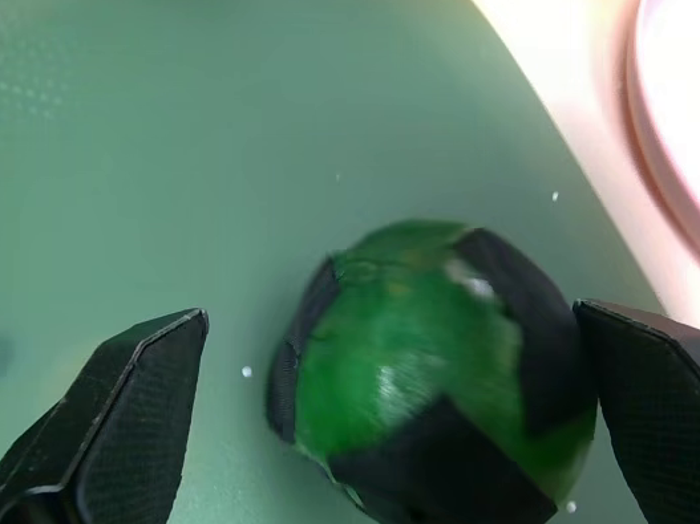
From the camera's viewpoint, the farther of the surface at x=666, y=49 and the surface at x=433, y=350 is the surface at x=666, y=49.
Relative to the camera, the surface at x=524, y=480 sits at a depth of 8.0 cm.
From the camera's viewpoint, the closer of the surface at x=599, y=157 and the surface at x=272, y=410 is the surface at x=272, y=410.
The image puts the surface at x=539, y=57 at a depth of 18.3 cm.
